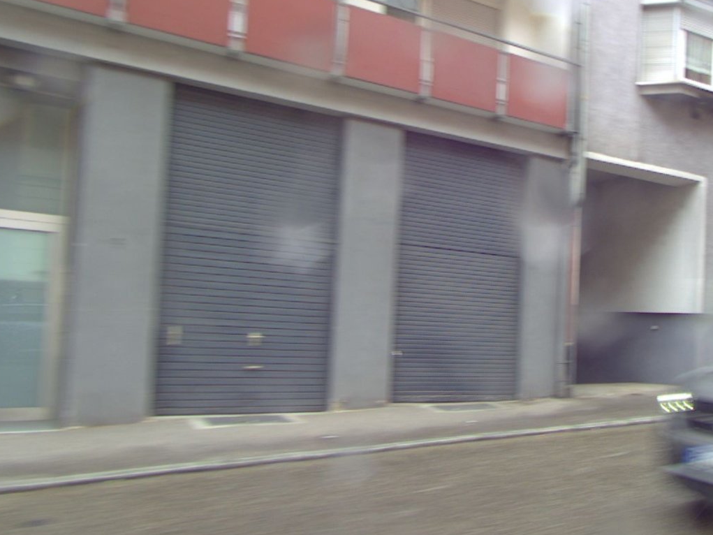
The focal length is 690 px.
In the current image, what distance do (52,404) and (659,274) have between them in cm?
1055

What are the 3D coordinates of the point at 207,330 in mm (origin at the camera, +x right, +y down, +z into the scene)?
(-1843, 756, 8848)

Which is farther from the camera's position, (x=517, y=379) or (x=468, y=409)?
(x=517, y=379)

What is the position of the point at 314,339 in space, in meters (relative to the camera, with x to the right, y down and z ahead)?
(-0.55, 0.94, 9.38)

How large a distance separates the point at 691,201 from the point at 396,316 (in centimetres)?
644

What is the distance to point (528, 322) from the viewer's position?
10.8m

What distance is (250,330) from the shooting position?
901 centimetres

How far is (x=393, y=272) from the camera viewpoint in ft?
32.6

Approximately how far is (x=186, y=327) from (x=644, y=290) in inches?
356

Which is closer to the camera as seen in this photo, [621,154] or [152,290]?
[152,290]

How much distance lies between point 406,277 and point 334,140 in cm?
212

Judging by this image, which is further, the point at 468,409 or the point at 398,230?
the point at 398,230

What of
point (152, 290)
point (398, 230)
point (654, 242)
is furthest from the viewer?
point (654, 242)

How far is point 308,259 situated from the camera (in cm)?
938

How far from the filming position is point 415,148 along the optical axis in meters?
10.1

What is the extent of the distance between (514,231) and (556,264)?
94 centimetres

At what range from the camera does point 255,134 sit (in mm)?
9183

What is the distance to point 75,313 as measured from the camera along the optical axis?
812 cm

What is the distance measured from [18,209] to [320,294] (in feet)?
12.2

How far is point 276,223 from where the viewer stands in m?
9.28

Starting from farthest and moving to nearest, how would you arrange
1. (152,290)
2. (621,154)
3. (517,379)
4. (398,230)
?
(621,154), (517,379), (398,230), (152,290)

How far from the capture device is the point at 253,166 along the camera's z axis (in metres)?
9.18

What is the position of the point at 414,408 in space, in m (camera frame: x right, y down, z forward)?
(0.80, 1.86, 9.31)
